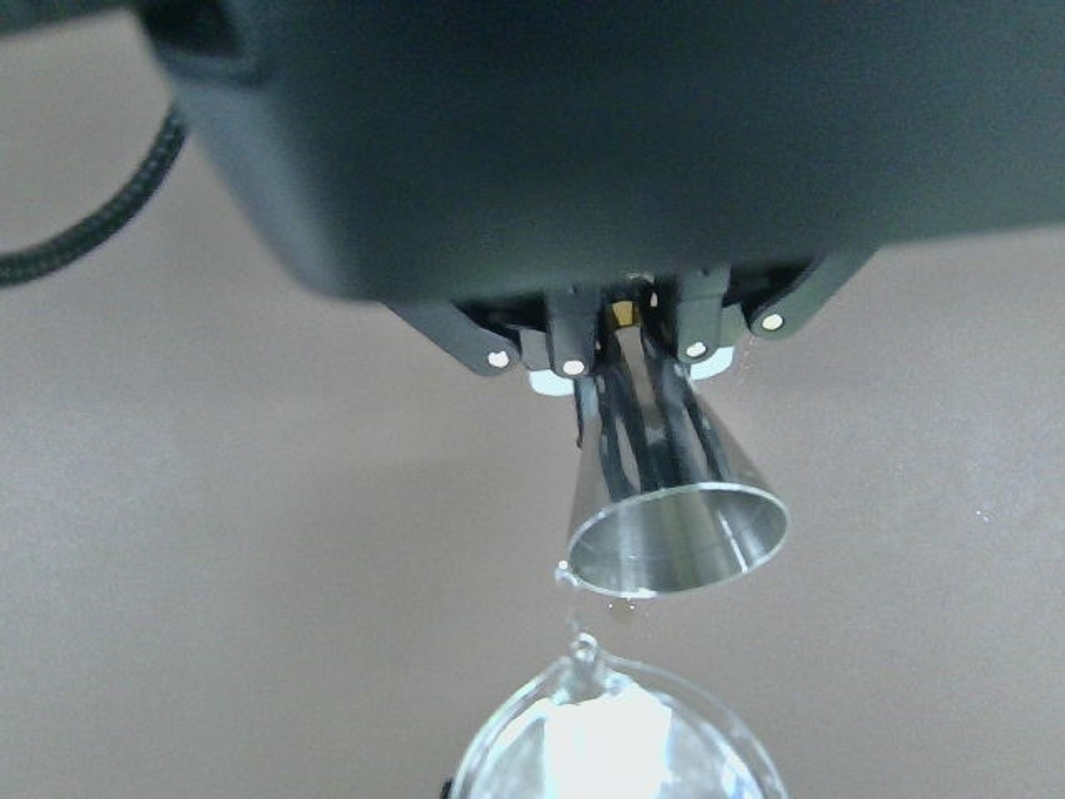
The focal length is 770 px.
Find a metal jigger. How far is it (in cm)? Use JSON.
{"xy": [674, 511], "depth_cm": 18.2}
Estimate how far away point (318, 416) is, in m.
0.343
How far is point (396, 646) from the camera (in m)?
0.363
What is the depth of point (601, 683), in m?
0.366
